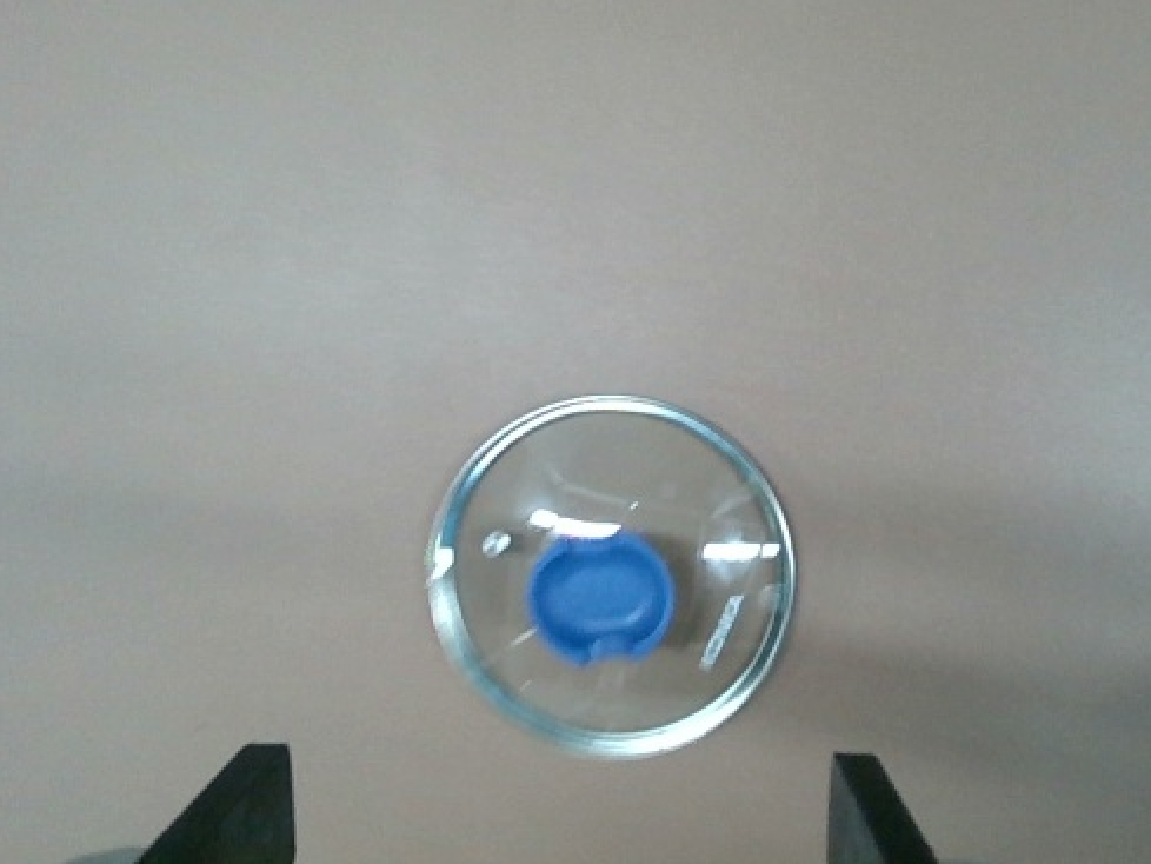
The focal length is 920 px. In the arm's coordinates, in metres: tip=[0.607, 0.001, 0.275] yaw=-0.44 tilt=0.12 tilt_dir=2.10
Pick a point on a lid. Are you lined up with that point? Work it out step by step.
Lid: pixel (613, 575)
Going straight down, the gripper lands at: (648, 595)
Gap right in the image: about -0.015 m
Gap up in the image: about 0.008 m
Image right, in the arm's axes = (cos(yaw), sin(yaw)) = (cos(-0.44), sin(-0.44)) = (0.905, -0.426)
Image up, in the arm's axes = (-sin(yaw), cos(yaw)) = (0.426, 0.905)
Move = gap right * image right + gap up * image up = -0.015 * (0.905, -0.426) + 0.008 * (0.426, 0.905) = (-0.010, 0.014) m
Goal = tip + move = (0.607, 0.001) + (-0.010, 0.014) = (0.597, 0.015) m
Distance to move = sqrt((-0.010)^2 + 0.014^2) = 0.017 m
Lined up (within 0.02 m)? 0.017 < 0.02, so yes
